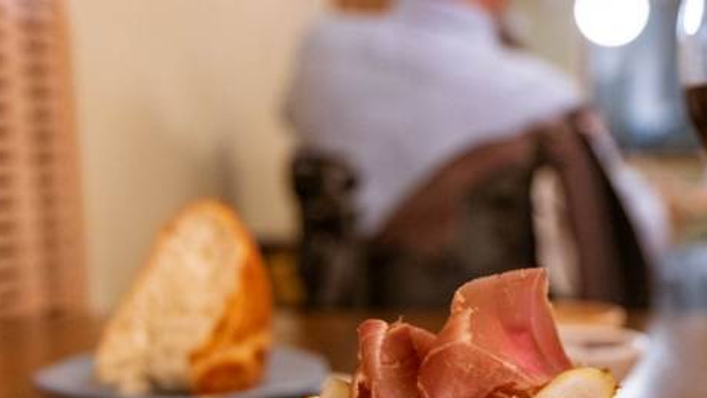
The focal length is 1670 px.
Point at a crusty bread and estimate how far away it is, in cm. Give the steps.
Position in the image: (192, 310)
Edge pixels: (143, 392), (239, 221)
Size in pixels = √((239 − 143)² + (392 − 221)²) = 196 px
Physical size ≈ 8.5 cm
Distance from the camera = focal length × physical size / size in pixels = 1670 × 8.5 / 196 = 72.4 cm
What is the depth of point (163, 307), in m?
0.72
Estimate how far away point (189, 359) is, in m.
0.69
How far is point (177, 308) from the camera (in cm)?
72.4
